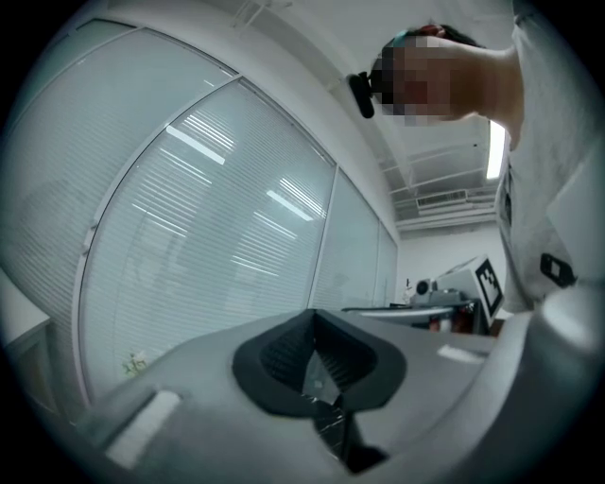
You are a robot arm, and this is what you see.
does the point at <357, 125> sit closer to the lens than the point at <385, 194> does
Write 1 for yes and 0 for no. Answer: 1
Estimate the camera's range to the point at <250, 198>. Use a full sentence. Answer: The camera sees the point at <250, 198> at a depth of 0.7 m.
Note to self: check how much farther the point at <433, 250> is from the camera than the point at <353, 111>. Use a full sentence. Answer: The point at <433, 250> sits deeper in the scene than the point at <353, 111>, by 0.6 m.
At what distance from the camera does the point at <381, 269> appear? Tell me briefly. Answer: The camera depth at the point at <381, 269> is 1.9 m.
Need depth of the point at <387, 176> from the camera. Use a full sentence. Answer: Measured from the camera, the point at <387, 176> is 2.4 m away.
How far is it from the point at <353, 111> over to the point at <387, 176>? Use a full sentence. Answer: Measured point to point, the point at <353, 111> and the point at <387, 176> are 1.4 m apart.
